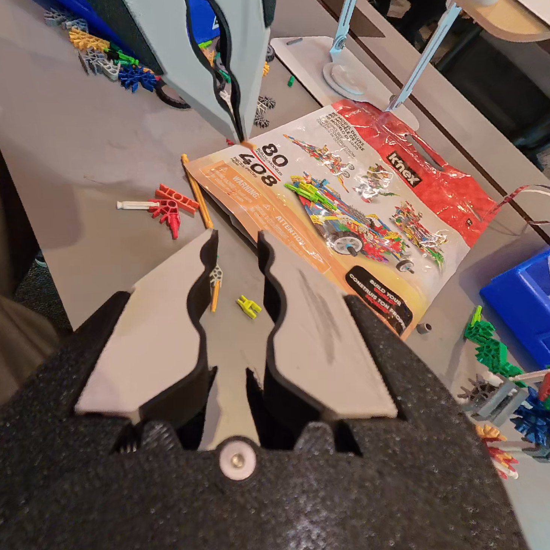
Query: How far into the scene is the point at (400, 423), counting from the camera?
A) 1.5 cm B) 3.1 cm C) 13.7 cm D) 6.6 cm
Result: D
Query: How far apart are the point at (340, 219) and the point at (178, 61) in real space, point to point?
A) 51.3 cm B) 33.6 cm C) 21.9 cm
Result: C
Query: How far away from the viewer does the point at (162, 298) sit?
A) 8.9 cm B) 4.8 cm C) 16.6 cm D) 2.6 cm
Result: A
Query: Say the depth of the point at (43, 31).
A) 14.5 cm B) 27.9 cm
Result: B
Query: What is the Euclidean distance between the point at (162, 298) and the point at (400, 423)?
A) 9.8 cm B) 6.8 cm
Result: B
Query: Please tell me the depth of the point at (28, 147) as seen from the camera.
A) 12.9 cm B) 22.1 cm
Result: B
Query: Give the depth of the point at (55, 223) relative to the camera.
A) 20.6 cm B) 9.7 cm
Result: A
